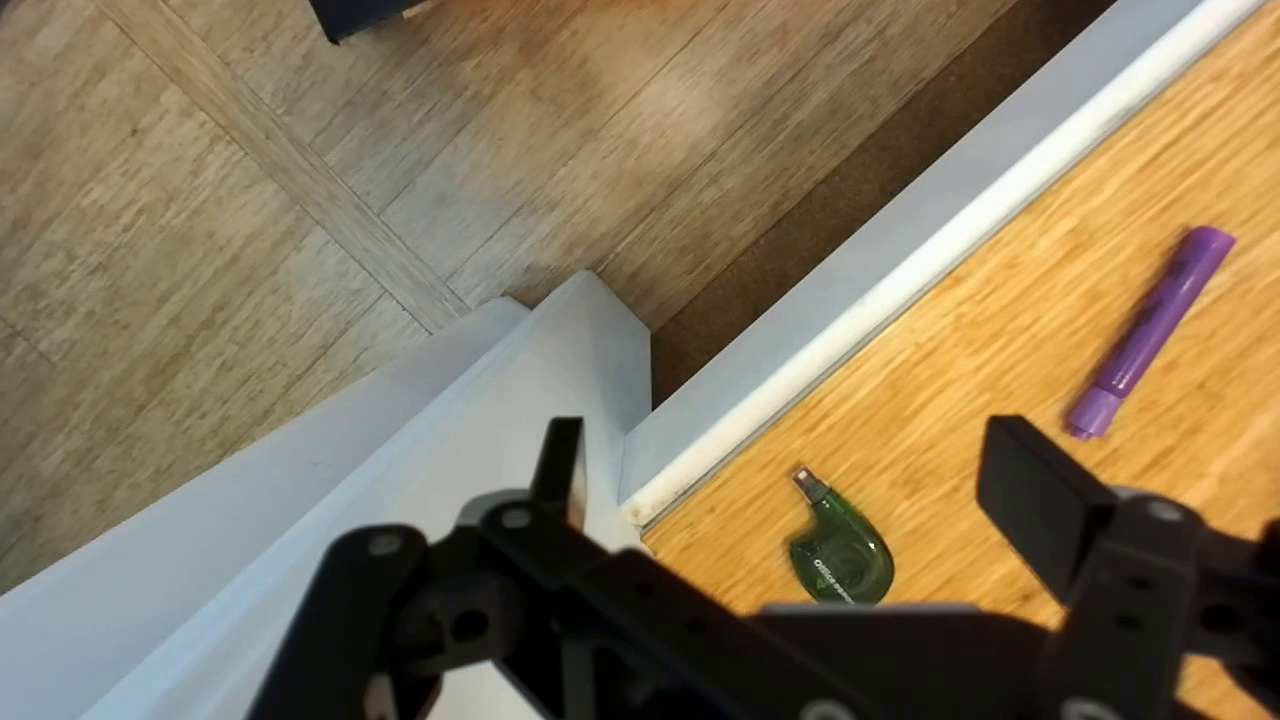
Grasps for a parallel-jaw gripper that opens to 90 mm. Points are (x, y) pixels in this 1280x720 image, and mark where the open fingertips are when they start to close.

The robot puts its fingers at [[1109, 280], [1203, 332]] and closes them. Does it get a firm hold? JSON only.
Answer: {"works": true}

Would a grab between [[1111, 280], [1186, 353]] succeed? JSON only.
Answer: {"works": true}

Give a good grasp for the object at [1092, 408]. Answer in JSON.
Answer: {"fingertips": [[1107, 323], [1166, 352]]}

